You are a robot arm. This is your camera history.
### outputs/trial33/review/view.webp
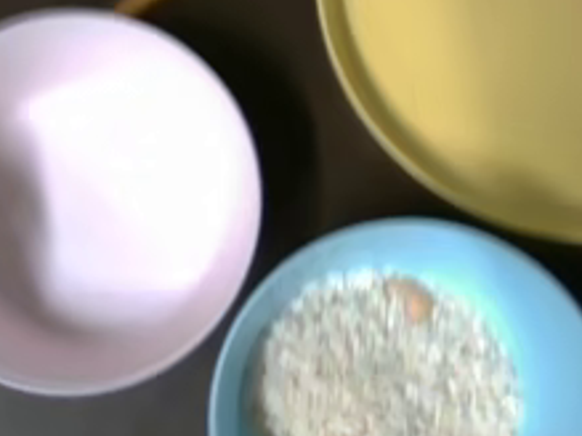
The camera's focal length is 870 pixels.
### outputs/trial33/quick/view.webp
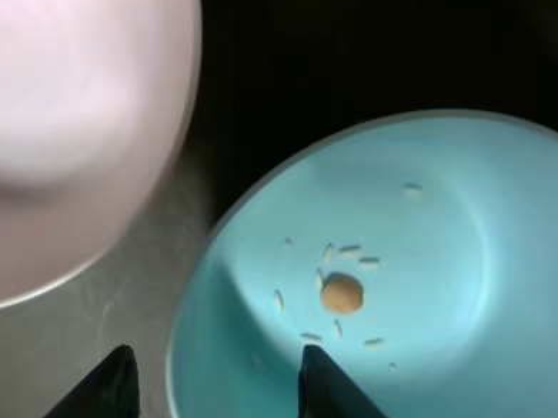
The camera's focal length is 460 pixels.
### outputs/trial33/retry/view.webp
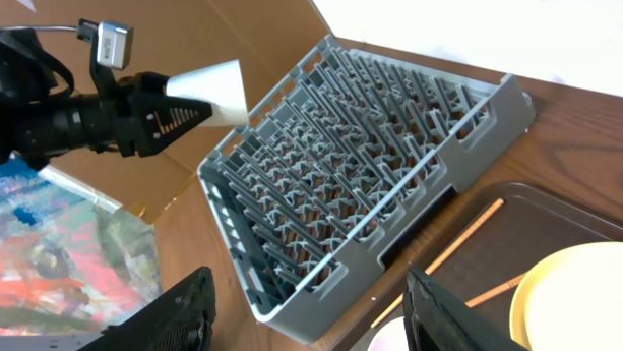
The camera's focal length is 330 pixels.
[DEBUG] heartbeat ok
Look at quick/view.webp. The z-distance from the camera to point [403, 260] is 16 cm.
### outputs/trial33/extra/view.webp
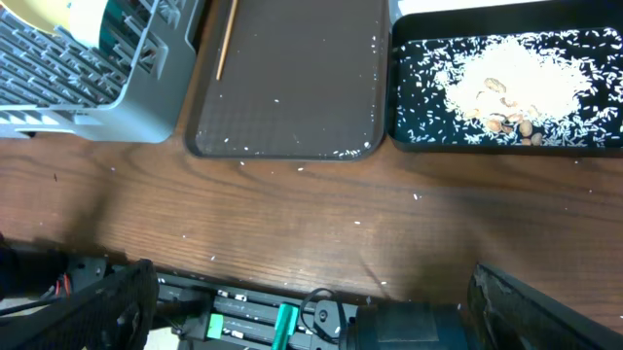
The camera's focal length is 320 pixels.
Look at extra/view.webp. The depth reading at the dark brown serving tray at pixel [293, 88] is 46 cm.
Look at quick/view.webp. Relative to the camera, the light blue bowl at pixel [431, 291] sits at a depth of 16 cm.
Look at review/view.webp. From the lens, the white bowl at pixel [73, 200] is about 31 cm away.
